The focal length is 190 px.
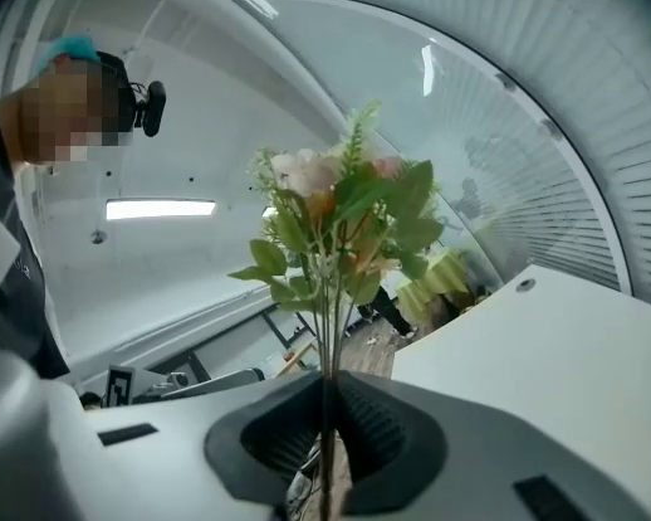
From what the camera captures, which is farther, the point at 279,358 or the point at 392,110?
the point at 279,358

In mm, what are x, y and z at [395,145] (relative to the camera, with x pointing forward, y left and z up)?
(1115, -451, 757)

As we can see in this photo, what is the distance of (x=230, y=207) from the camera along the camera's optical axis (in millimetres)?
2841

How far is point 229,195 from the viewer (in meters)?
2.66

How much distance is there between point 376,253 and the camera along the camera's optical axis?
11.8cm

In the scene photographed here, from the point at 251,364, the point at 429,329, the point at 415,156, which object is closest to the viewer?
the point at 415,156

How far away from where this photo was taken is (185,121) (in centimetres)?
141.9

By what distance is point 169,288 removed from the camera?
216.0 centimetres

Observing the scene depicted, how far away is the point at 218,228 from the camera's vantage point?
2937 millimetres

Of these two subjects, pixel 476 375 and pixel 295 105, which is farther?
pixel 295 105

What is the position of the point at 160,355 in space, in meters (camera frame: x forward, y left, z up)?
(1.745, 2.071, -1.142)

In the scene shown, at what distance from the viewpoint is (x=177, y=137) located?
148.9 centimetres

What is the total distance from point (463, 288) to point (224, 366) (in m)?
3.21

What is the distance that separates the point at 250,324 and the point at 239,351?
1.830 feet

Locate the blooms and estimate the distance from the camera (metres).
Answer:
[341,229], 0.114 metres

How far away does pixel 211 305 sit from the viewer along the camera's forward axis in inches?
90.00

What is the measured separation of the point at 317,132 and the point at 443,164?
274.8 centimetres

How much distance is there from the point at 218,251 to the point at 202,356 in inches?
71.52
